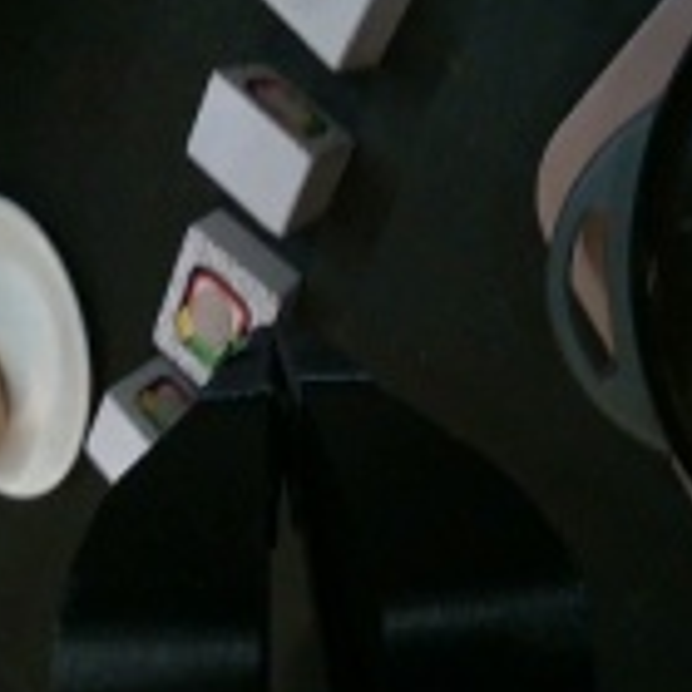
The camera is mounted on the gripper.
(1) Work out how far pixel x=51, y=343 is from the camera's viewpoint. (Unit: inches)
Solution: That's 12.8 in.
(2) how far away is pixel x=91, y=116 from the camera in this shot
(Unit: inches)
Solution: I'd say 11.4 in.
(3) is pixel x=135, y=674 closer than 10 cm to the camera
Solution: yes
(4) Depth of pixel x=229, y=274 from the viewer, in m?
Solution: I'd say 0.252 m.
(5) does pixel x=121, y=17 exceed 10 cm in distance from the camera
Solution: yes
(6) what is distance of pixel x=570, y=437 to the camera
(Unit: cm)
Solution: Estimated at 24.0 cm.
